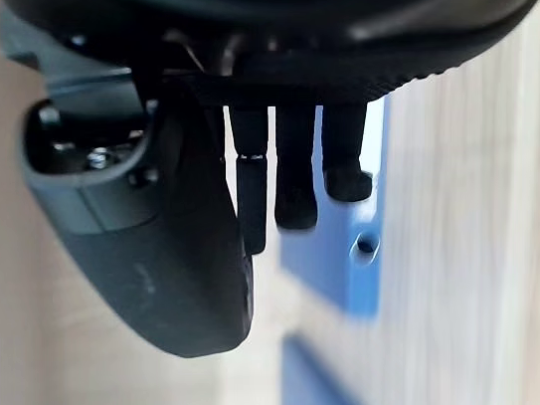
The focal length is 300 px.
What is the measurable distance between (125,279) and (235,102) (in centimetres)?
6.0

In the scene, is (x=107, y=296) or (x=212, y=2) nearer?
(x=212, y=2)

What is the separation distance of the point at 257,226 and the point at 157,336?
2.71 inches

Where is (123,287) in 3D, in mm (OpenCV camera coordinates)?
(-30, 17, 64)

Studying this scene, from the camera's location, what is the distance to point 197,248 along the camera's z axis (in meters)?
0.065

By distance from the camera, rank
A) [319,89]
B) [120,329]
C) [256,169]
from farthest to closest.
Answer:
1. [120,329]
2. [256,169]
3. [319,89]

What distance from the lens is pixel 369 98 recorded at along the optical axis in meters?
0.088

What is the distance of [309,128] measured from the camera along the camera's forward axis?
127 mm

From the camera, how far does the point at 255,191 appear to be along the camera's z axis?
0.136 meters

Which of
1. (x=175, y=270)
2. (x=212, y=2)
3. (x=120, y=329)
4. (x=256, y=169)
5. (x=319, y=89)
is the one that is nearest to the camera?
(x=212, y=2)

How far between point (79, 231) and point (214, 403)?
0.502m

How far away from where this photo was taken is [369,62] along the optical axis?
0.057 metres

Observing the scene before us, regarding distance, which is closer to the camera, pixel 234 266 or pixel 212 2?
pixel 212 2

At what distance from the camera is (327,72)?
6.1 centimetres

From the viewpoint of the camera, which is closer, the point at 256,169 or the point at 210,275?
the point at 210,275

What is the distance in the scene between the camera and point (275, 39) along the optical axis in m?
0.049

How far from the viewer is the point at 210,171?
0.219 ft

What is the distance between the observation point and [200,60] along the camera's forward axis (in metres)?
0.054

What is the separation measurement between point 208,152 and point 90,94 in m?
0.024

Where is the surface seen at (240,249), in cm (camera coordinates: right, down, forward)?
(-0.8, 1.3, 8.6)

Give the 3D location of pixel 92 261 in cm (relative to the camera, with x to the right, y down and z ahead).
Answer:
(-3.3, 1.1, 5.9)

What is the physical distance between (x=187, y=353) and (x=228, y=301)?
23mm
